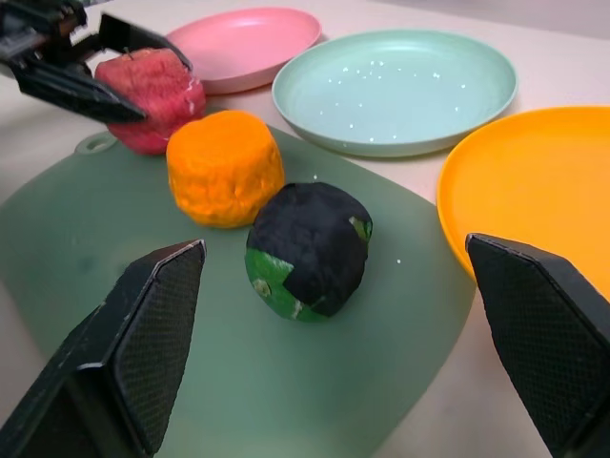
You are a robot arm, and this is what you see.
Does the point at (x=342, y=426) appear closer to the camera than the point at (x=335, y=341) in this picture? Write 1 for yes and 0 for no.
1
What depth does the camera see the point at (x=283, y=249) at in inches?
6 inches.
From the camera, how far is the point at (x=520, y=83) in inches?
Somewhere near 12 inches.
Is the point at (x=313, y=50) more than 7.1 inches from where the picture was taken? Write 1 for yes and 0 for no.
1
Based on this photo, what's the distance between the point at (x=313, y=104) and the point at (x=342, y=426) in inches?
Best guess: 10 inches.
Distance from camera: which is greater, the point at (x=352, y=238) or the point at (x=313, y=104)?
It would be the point at (x=313, y=104).
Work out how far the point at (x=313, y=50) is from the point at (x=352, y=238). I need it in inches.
Somewhere around 11 inches.
